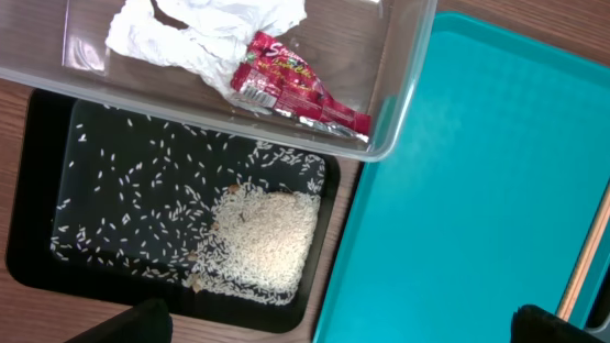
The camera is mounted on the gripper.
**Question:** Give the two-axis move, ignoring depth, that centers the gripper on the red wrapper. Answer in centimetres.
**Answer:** left: 6.0, up: 1.9

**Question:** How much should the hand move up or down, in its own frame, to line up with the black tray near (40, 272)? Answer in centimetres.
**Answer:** down: 14.9

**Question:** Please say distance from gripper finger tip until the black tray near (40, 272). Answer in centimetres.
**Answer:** 38.9

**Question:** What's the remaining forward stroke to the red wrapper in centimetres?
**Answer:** 26.4

